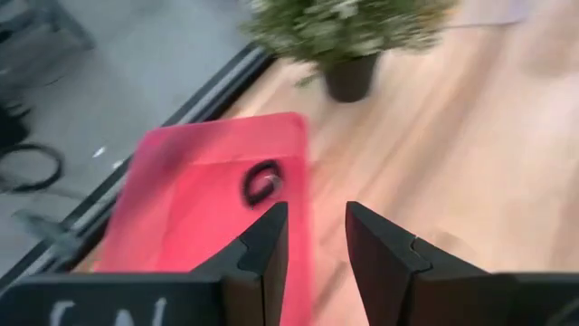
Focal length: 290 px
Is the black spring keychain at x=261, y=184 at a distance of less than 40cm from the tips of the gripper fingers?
yep
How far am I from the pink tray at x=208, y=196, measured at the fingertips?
26.1cm
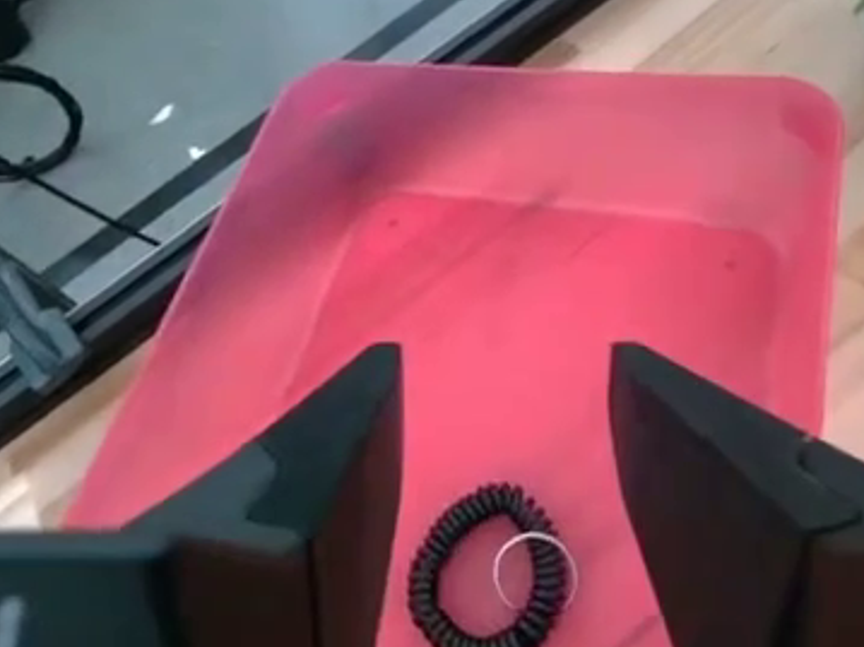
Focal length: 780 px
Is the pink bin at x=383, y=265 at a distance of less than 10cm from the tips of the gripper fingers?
nope
